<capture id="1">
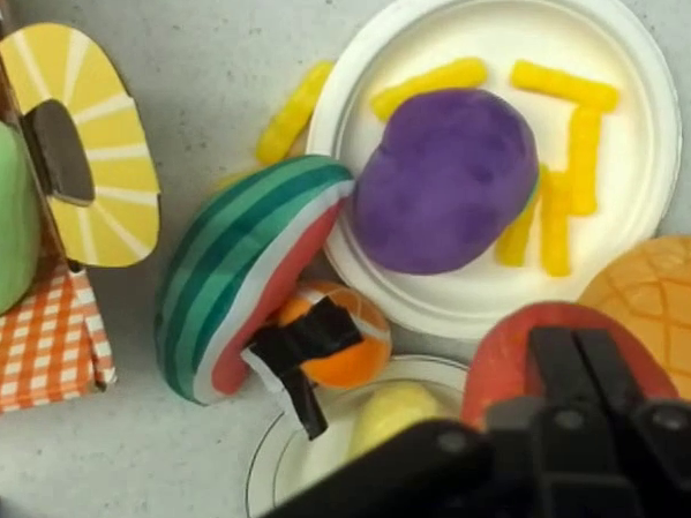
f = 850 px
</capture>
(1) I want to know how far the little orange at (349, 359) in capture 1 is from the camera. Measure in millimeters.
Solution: ~367 mm.
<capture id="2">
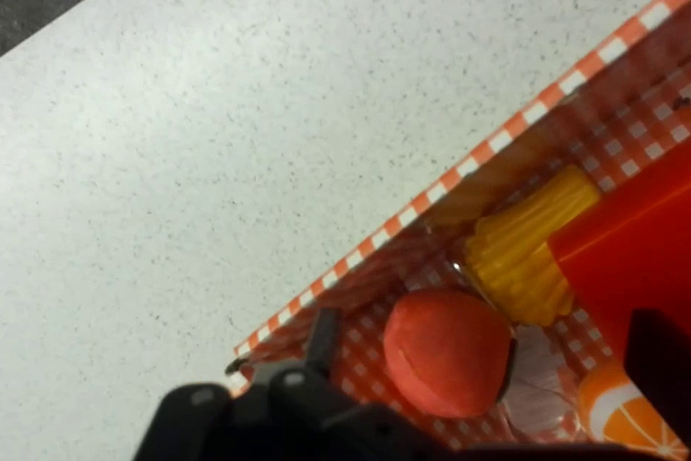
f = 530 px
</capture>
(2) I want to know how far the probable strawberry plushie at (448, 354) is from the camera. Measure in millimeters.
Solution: ~191 mm.
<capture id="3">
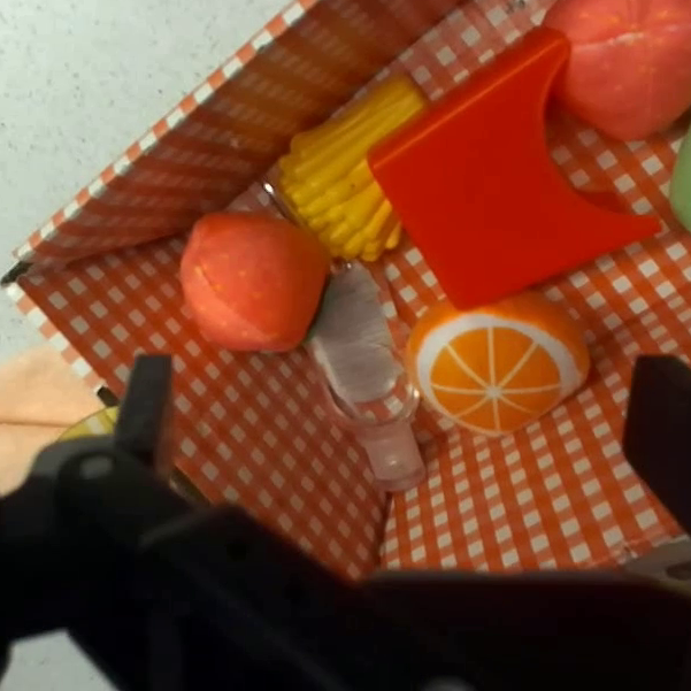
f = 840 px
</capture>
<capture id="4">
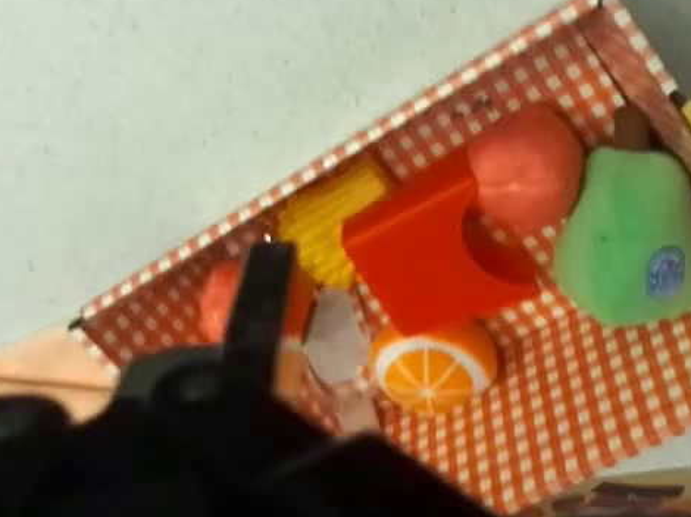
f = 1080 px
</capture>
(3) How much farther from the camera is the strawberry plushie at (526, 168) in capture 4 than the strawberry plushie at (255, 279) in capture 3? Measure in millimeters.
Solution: 179 mm.
